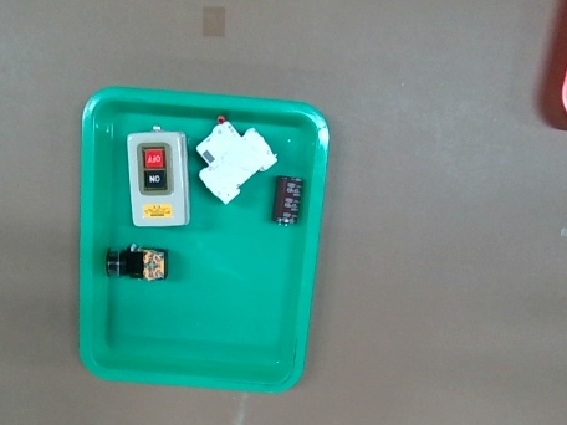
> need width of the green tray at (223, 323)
About 10.3 inches.
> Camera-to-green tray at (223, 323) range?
About 23.0 inches.
